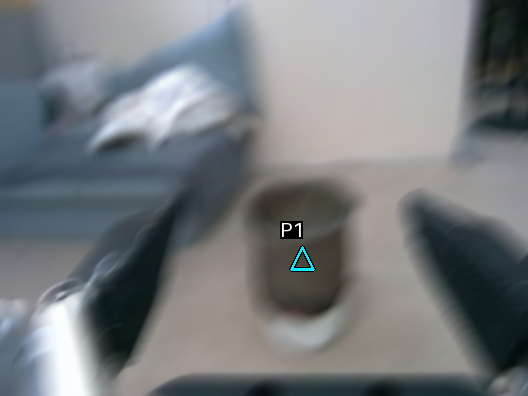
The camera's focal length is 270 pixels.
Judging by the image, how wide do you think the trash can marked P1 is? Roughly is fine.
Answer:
roughly 21 cm
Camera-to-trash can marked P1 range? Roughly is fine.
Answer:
roughly 54 cm
